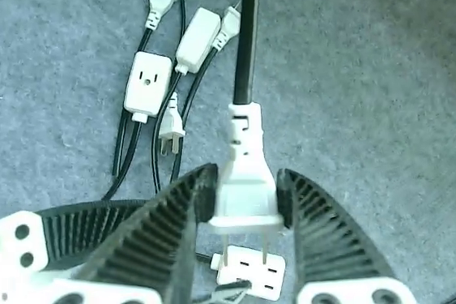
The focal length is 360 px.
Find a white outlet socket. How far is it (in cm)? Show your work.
Location: (249, 271)
Edges: (211, 262), (283, 280)
Apparent span = sqrt((283 - 211)^2 + (280 - 262)^2) = 74 px
Real span ≈ 5.7 cm
Depth = focal length * real span / apparent span = 360 * 5.7 / 74 = 27.7 cm
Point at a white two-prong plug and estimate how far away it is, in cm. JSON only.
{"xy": [245, 200], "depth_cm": 12.2}
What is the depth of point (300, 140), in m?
0.326
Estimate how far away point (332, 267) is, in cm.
8.7
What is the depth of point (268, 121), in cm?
32.7
